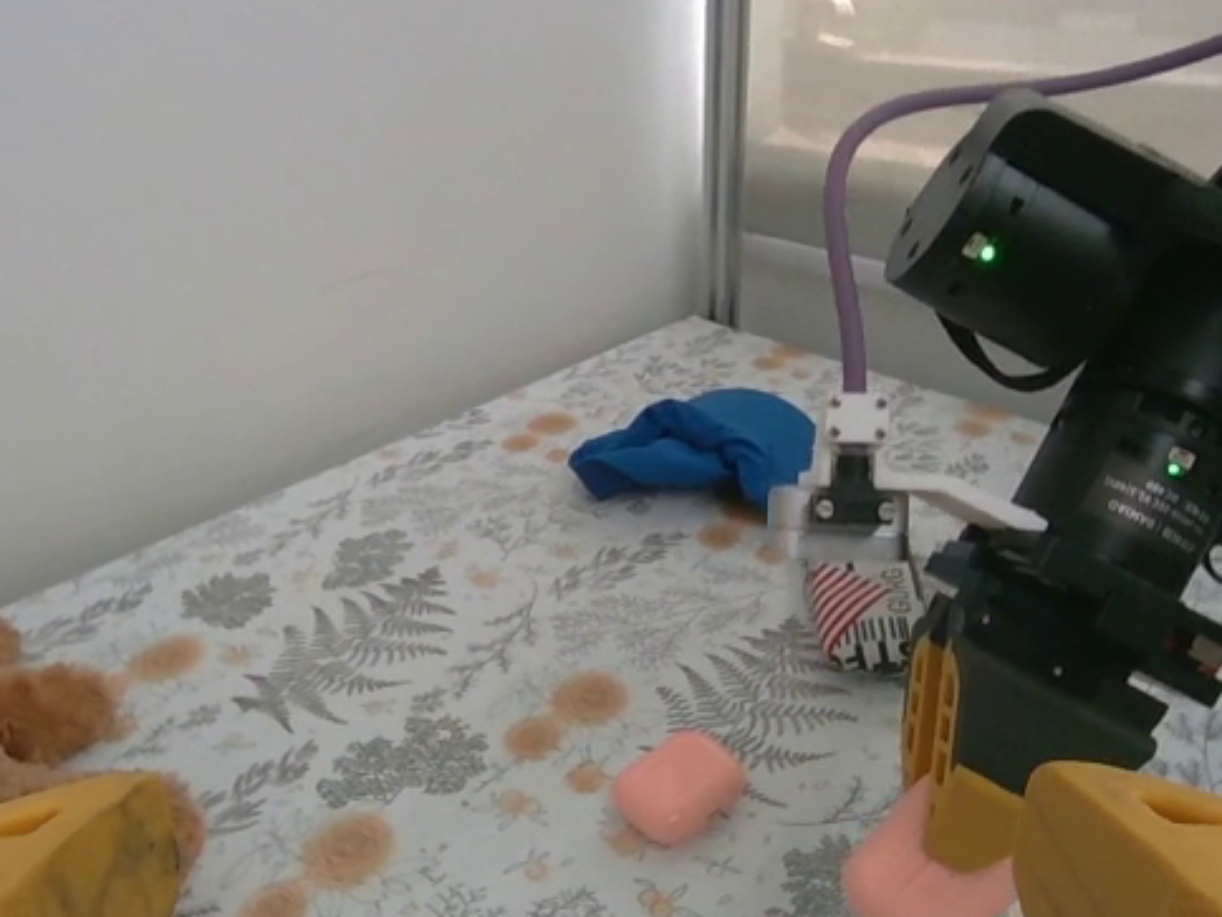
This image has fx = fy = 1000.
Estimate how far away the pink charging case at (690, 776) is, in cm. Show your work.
Actual size ≈ 5.8 cm
Edges: (634, 828), (724, 746)
Apparent size = √((724 - 634)² + (828 - 746)²) = 122 px
Distance from the camera = focal length × actual size / apparent size = 1000 × 5.8 / 122 = 47.5 cm
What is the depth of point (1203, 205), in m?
0.28
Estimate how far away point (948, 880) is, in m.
0.30
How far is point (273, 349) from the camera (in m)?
0.76
